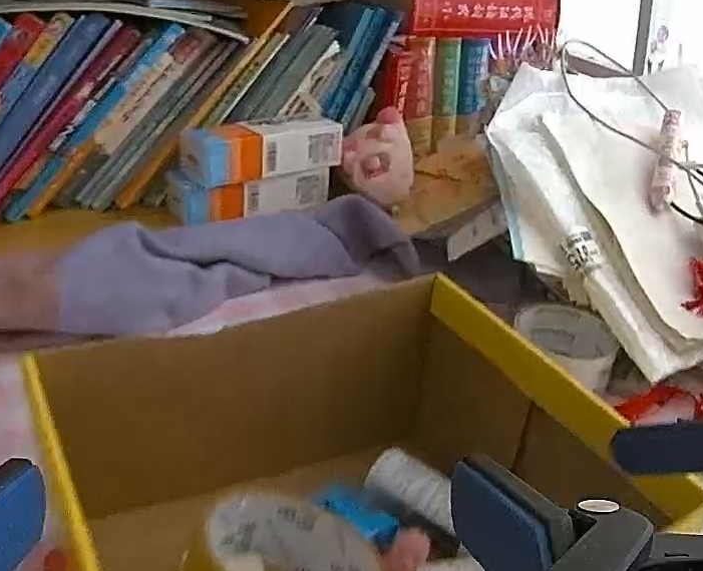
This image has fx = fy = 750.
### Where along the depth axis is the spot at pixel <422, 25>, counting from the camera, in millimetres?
764

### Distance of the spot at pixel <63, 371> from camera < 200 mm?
no

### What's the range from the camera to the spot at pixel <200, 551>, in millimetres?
292

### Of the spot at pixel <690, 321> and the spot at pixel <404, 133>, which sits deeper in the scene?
spot at pixel <404, 133>

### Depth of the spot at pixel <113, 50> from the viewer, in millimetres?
608

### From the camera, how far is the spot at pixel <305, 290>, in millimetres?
646

